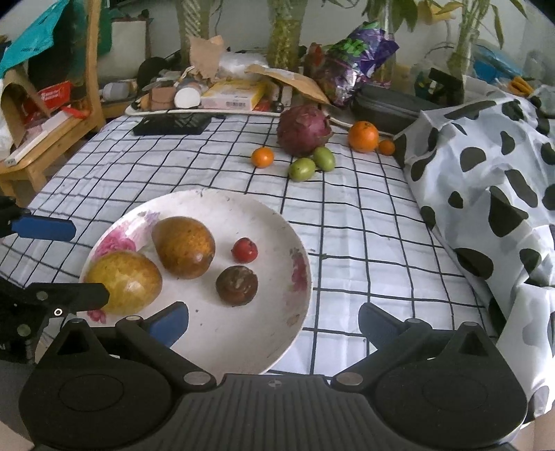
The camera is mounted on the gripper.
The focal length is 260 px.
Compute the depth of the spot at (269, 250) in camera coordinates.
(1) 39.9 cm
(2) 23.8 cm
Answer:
(2) 23.8 cm
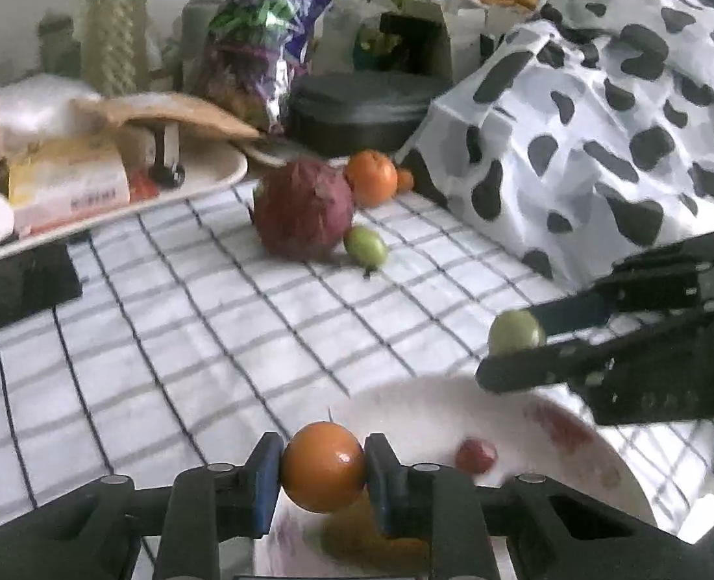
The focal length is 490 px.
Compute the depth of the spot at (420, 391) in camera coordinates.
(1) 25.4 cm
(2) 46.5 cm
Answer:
(1) 25.4 cm
